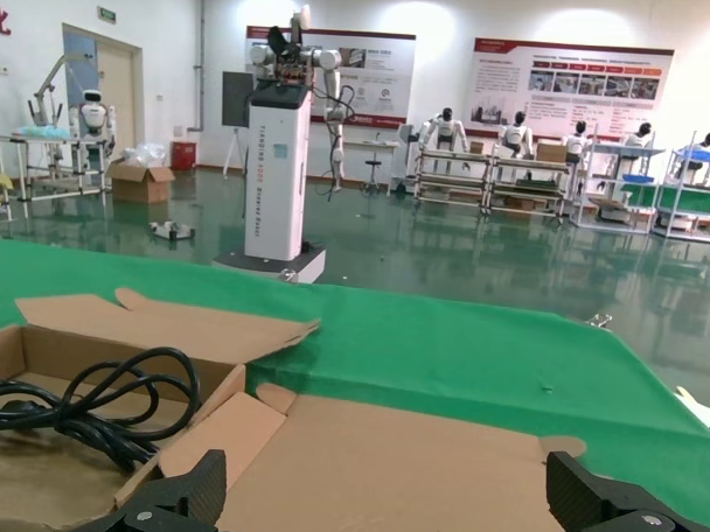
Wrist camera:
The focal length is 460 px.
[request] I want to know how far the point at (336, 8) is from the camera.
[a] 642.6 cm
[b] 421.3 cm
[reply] a
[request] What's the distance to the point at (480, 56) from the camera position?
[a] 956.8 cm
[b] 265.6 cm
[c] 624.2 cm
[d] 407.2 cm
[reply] c
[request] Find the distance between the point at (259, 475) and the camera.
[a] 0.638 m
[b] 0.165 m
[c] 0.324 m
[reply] c
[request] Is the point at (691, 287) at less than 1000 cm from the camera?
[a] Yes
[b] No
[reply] a
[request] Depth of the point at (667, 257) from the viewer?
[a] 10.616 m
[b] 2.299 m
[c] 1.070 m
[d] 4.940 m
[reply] d
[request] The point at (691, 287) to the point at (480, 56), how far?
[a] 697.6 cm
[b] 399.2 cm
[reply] b
